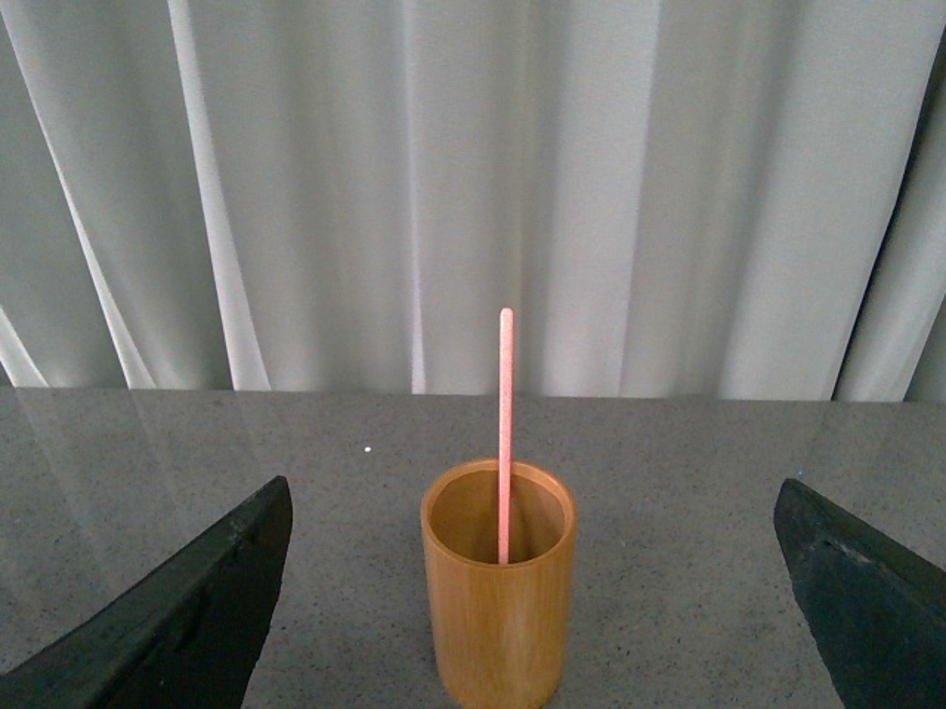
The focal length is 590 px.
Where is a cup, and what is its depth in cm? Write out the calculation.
Position in the image: (497, 616)
Opposite edges: (427, 583), (569, 583)
Apparent size = 569 - 427 = 142 px
Physical size ≈ 7.5 cm
Distance from the camera = focal length * physical size / apparent size = 590 * 7.5 / 142 = 31.2 cm
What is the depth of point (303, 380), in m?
0.661
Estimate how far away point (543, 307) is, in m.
0.617
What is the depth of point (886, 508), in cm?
49.5
